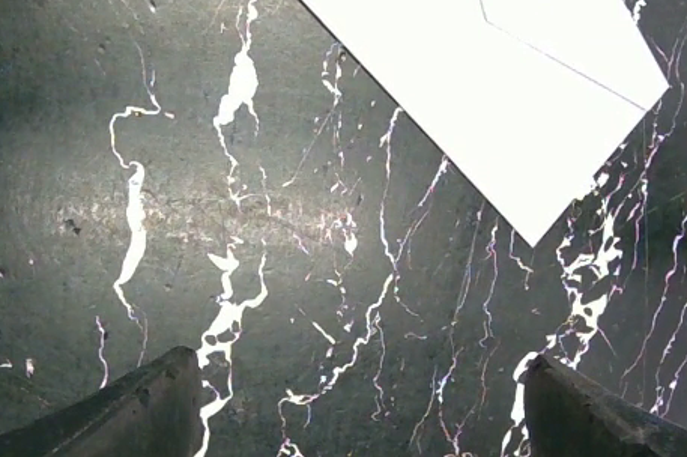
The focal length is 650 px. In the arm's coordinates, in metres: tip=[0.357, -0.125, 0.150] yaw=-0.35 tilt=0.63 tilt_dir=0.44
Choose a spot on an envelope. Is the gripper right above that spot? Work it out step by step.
Envelope: pixel (451, 39)
Going straight down, the gripper lands at: (209, 201)
Gap right in the picture ≈ 0.106 m
Gap up in the picture ≈ 0.057 m
Picture right, in the arm's axes = (cos(yaw), sin(yaw)) = (cos(-0.35), sin(-0.35)) = (0.939, -0.343)
Picture up, in the arm's axes = (-sin(yaw), cos(yaw)) = (0.343, 0.939)
Move = gap right × picture right + gap up × picture up = 0.106 × (0.939, -0.343) + 0.057 × (0.343, 0.939) = (0.119, 0.017) m
New position = tip + move = (0.357, -0.125) + (0.119, 0.017) = (0.476, -0.108) m
Distance to move = √(0.119² + 0.017²) = 0.120 m
Lined up (within 0.02 m)? 0.120 ≥ 0.02, so no
